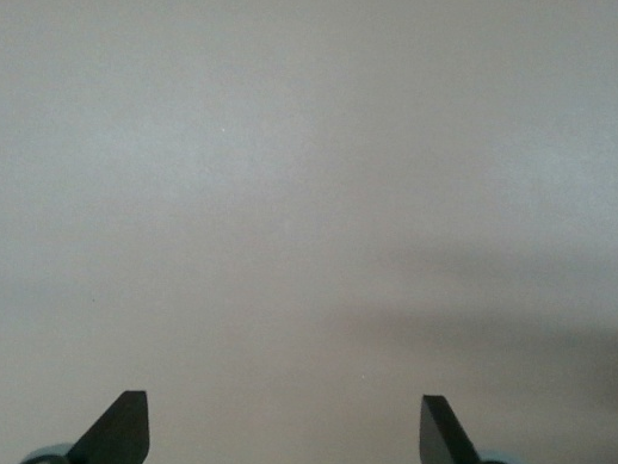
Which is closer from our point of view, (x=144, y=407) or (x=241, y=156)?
(x=144, y=407)

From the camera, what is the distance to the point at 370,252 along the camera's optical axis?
0.56 m

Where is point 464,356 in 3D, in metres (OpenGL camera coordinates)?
(0.191, -0.152, -0.559)

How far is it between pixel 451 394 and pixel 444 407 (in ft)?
1.55

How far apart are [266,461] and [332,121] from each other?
17.03 inches

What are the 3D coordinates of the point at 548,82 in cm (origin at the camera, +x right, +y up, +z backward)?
(27.7, 17.3, -53.4)

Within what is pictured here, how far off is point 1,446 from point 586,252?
2.563 feet

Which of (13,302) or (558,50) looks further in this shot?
(13,302)

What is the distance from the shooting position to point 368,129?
54.9 centimetres

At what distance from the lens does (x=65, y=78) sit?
1.851ft

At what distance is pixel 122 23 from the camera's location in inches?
21.90

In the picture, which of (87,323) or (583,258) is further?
(87,323)

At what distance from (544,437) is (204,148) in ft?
1.80

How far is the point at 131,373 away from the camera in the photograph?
58.3cm

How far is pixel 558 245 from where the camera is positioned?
0.54 m

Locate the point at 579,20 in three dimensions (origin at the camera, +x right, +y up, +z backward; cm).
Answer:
(30.9, 24.1, -52.8)

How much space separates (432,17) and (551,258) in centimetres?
31.6

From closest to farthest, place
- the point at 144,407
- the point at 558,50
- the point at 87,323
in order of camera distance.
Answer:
the point at 144,407, the point at 558,50, the point at 87,323

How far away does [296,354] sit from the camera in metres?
0.57

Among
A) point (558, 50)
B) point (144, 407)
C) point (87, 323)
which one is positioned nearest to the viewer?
point (144, 407)

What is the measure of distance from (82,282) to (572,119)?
62.3 cm

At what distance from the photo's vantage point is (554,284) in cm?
54.7

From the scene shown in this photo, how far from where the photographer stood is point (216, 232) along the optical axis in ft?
1.86
